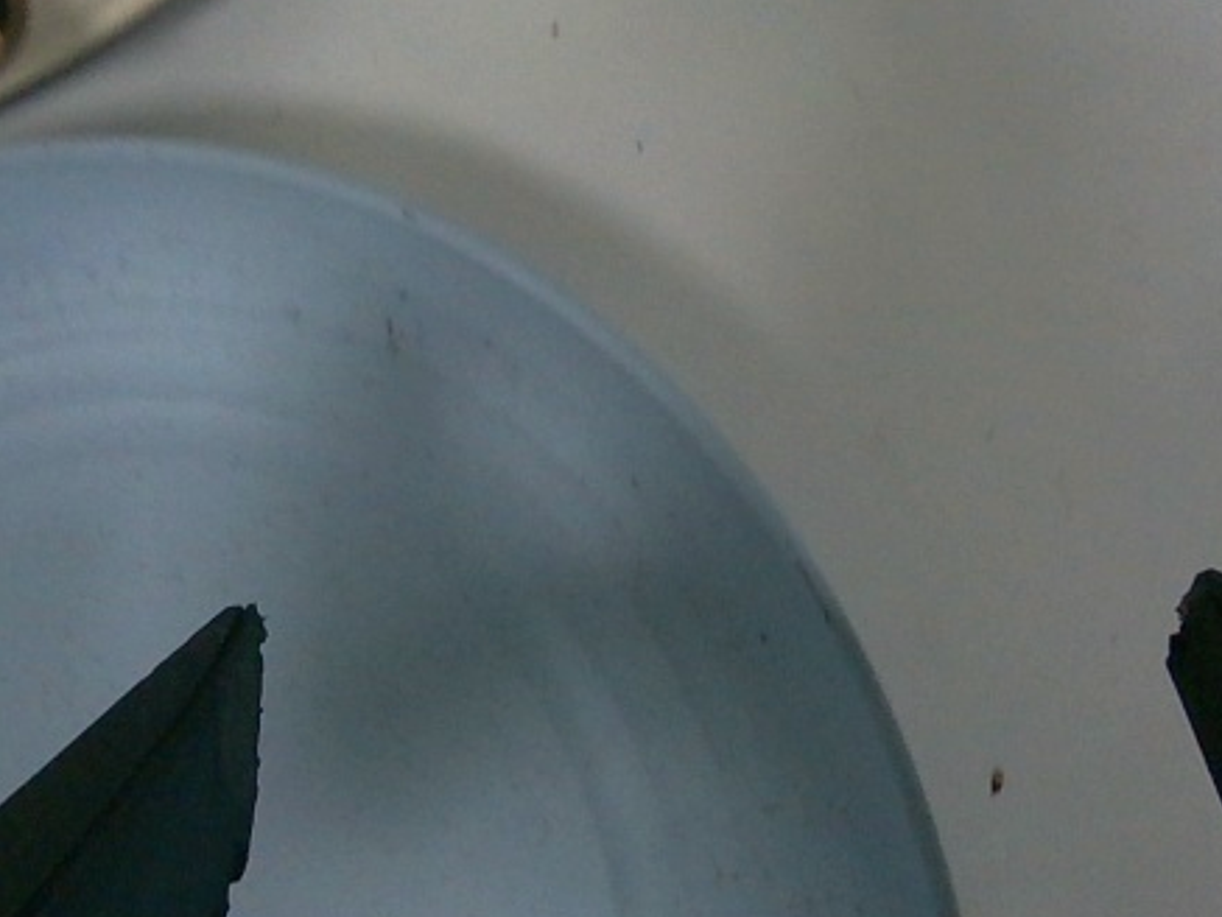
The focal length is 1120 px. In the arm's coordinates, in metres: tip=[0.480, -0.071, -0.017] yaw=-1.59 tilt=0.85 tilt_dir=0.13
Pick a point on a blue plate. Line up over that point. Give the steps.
Blue plate: pixel (244, 490)
Going straight down, the gripper lands at: (694, 642)
Error right in the picture: about -0.064 m
Error up in the picture: about 0.022 m
Picture right, in the arm's axes = (cos(yaw), sin(yaw)) = (cos(-1.59), sin(-1.59)) = (-0.019, -1.000)
Picture up, in the arm's axes = (-sin(yaw), cos(yaw)) = (1.000, -0.019)
Move = error right * picture right + error up * picture up = -0.064 * (-0.019, -1.000) + 0.022 * (1.000, -0.019) = (0.023, 0.064) m
Goal = tip + move = (0.480, -0.071) + (0.023, 0.064) = (0.503, -0.007) m
Length of the move = sqrt(0.023^2 + 0.064^2) = 0.068 m
Already lined up (within 0.02 m)? 0.068 >= 0.02, so no
